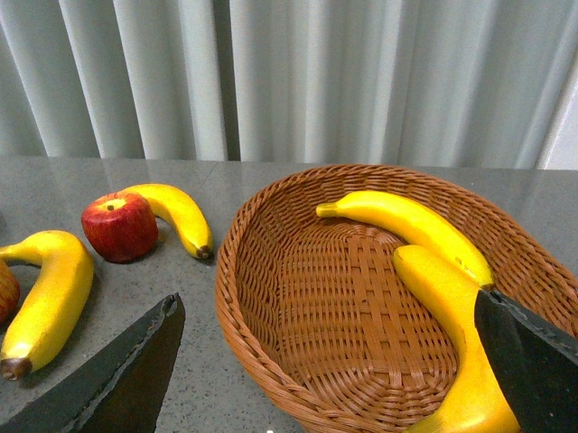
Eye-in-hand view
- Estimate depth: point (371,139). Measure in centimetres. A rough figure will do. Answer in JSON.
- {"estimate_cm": 62}
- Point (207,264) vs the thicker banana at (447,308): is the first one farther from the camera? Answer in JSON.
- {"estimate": true}
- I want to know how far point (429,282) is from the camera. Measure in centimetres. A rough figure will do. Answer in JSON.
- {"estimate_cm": 28}
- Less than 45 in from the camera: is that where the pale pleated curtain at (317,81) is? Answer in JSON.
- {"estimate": true}
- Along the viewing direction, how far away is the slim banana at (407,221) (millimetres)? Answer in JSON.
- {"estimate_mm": 364}
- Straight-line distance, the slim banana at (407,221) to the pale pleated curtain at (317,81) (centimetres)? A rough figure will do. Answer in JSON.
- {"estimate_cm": 31}
